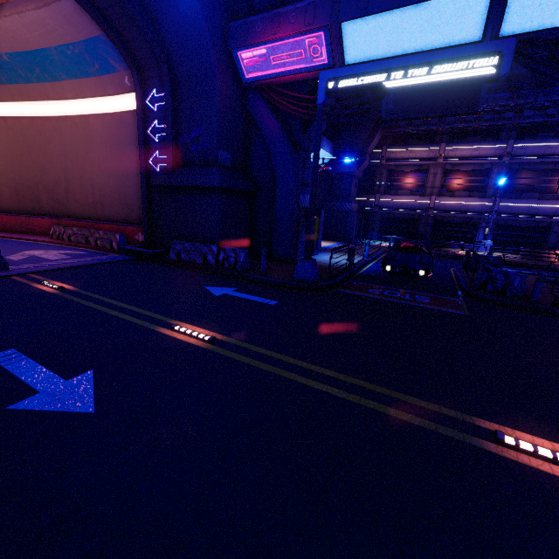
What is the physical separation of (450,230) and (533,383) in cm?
2614

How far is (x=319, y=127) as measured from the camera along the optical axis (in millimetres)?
9828

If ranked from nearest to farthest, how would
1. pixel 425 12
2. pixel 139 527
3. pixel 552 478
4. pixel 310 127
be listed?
pixel 139 527 → pixel 552 478 → pixel 425 12 → pixel 310 127

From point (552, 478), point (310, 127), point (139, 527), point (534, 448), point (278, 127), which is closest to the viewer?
point (139, 527)

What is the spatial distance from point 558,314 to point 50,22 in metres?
24.5

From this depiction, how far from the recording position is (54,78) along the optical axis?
16219 millimetres

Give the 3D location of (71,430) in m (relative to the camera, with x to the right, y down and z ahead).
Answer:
(-2.64, 1.91, 3.54)

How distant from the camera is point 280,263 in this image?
1423 cm

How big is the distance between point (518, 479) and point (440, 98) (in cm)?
910

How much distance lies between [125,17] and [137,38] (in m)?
0.79

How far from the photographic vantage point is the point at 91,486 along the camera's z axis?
2.87m

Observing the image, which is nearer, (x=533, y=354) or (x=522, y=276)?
(x=533, y=354)

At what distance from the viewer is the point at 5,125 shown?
61.0 ft

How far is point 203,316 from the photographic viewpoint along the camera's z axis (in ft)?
24.2

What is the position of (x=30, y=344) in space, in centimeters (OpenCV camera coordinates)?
(-490, 128, 549)

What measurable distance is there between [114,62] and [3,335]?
15231mm

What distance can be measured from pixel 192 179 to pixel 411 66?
30.9ft

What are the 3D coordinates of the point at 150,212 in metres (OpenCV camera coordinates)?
(-7.23, -3.75, 15.70)

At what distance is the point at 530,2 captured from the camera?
8.16 metres

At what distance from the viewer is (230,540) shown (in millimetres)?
2473

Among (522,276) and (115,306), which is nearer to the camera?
(115,306)

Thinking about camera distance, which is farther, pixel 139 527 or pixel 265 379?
pixel 265 379

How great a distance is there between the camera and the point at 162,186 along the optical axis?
14219 millimetres
